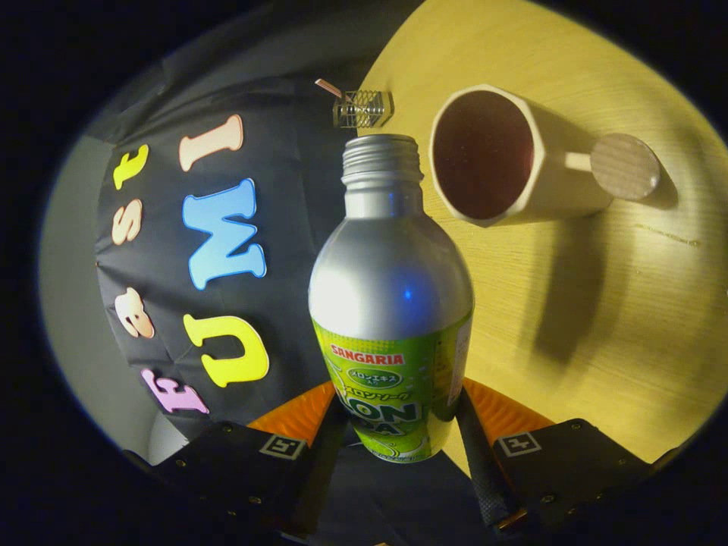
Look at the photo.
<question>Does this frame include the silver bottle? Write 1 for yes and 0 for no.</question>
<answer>1</answer>
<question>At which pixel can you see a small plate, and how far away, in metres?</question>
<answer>I can't spot any small plate.</answer>
